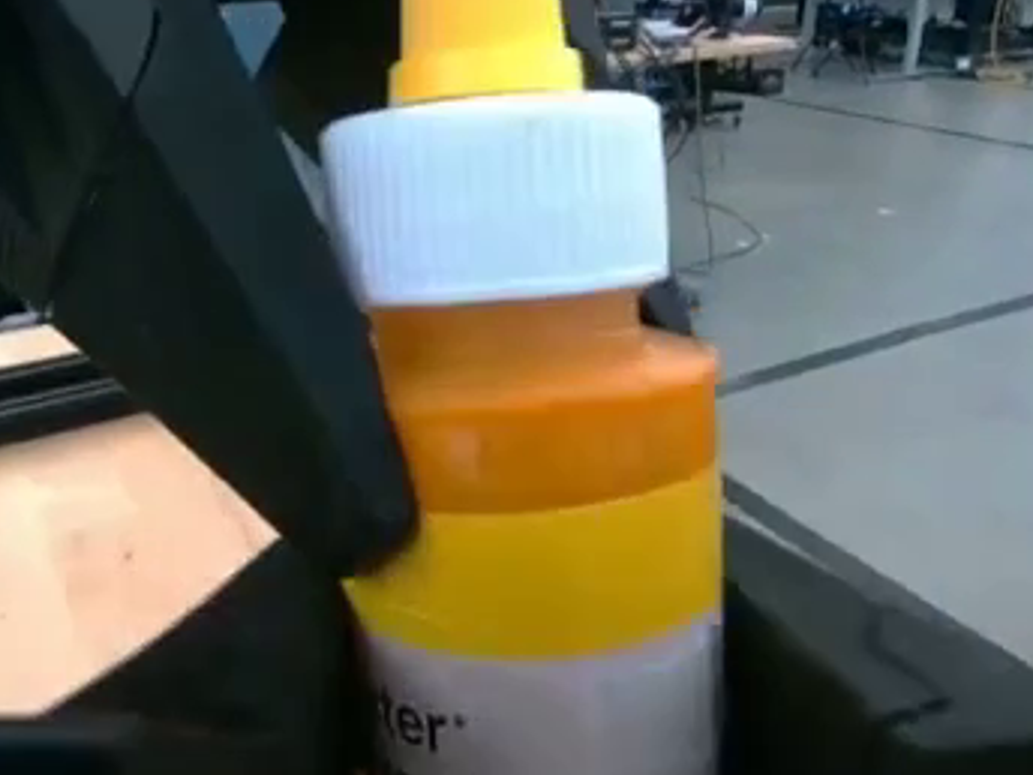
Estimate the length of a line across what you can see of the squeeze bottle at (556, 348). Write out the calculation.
True size ≈ 2.4 cm
Opposite edges: (379, 358), (688, 341)
Size in the image = sqrt((688 - 379)^2 + (358 - 341)^2) = 309 px
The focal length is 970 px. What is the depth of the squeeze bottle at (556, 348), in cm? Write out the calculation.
Depth = focal length * true size / size in the image = 970 * 2.4 / 309 = 7.5 cm
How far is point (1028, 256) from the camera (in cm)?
322.9
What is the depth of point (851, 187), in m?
4.02
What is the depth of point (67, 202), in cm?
7.7
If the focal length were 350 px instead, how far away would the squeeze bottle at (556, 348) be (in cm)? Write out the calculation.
Depth = focal length * true size / size in the image = 350 * 2.4 / 309 = 2.7 cm
